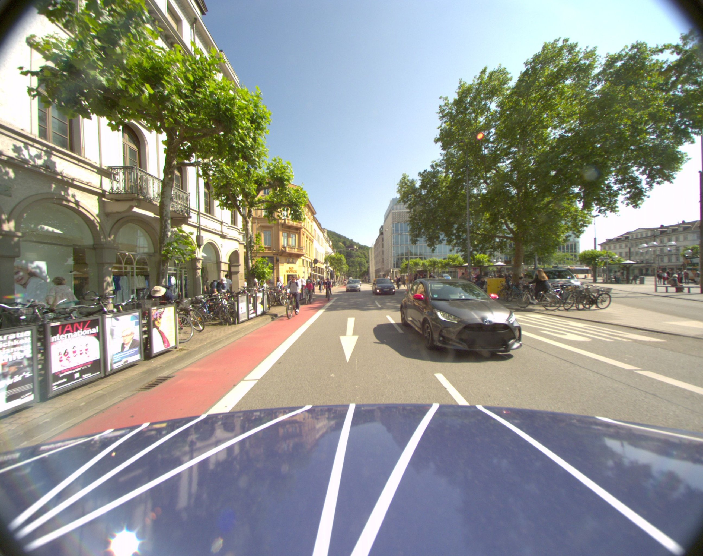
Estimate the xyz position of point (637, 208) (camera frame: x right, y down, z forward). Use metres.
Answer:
(20.48, -5.16, 17.76)

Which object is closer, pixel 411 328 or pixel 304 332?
pixel 411 328

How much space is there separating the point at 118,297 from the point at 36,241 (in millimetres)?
3058

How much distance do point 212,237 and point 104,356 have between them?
1277 cm

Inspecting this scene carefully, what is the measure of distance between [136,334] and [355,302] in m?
12.4

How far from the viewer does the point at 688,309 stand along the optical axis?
11.1 meters

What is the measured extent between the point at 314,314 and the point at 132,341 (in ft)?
25.3

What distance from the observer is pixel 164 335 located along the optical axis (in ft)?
16.5

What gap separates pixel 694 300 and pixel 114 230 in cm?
2817

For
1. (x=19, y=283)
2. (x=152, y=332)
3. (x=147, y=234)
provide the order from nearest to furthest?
(x=152, y=332) → (x=19, y=283) → (x=147, y=234)

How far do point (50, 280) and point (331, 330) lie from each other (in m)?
9.32

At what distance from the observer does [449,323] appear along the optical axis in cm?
520

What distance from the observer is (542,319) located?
30.4 feet

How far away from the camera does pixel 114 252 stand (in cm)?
868

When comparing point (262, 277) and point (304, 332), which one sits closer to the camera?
point (304, 332)

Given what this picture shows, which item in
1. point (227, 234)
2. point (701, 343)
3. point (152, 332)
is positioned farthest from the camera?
point (227, 234)

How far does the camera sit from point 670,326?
770cm

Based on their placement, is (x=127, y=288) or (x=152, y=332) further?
(x=127, y=288)

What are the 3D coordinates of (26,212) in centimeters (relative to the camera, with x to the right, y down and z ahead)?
(-845, -176, 639)

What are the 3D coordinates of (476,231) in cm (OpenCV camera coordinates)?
(1315, -520, 2618)

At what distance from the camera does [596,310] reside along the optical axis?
32.8 feet

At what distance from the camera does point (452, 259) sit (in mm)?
36515

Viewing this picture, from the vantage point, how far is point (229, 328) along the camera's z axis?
7.90 metres
